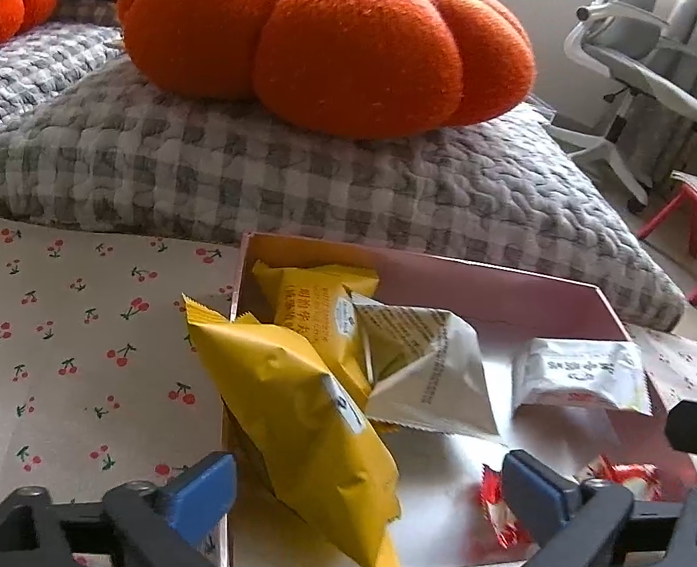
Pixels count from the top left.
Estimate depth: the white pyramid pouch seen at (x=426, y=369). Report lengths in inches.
9
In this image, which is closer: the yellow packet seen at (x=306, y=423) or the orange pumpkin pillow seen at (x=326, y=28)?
yellow packet
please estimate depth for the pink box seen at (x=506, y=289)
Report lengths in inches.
13
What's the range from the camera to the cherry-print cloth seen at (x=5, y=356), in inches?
9
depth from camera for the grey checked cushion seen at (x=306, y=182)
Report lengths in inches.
13
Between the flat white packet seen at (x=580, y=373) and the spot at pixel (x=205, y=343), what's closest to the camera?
spot at pixel (x=205, y=343)
